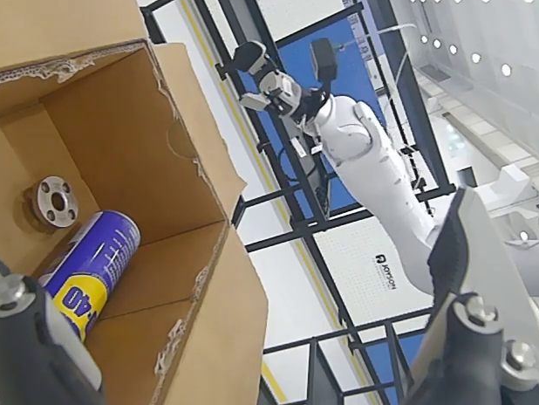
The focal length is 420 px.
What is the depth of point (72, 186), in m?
0.487
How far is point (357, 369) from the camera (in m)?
3.697
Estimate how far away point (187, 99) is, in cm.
50.5
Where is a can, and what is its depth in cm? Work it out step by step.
Pixel: (85, 274)
Edge pixels: (63, 252), (116, 285)
Apparent size = √((116 − 63)² + (285 − 252)²) = 62 px
Real size ≈ 5.8 cm
Depth = focal length × real size / apparent size = 420 × 5.8 / 62 = 39.3 cm
